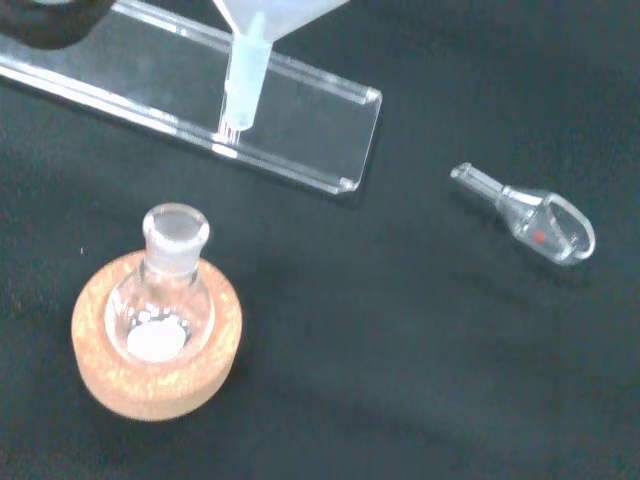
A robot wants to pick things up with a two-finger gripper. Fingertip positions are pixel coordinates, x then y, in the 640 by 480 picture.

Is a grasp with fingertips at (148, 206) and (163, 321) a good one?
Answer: Yes

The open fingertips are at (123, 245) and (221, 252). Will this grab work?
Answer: Yes

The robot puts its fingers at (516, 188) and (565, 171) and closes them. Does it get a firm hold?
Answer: No

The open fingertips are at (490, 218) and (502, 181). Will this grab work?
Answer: Yes

